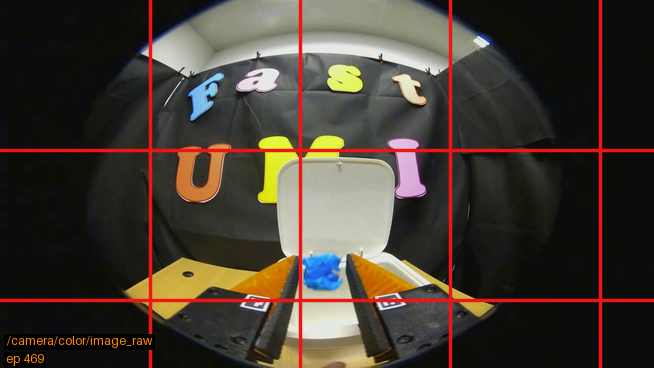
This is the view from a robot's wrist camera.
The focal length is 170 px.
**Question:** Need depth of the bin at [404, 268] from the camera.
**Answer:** approx. 206 millimeters

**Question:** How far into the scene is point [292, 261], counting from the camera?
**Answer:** approx. 133 millimeters

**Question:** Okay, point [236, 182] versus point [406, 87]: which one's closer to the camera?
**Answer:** point [236, 182]

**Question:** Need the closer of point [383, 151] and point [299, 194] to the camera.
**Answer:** point [299, 194]

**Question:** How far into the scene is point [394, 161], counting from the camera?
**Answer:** approx. 680 millimeters

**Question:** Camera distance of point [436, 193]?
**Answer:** approx. 658 millimeters

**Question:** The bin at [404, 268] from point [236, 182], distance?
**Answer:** approx. 655 millimeters

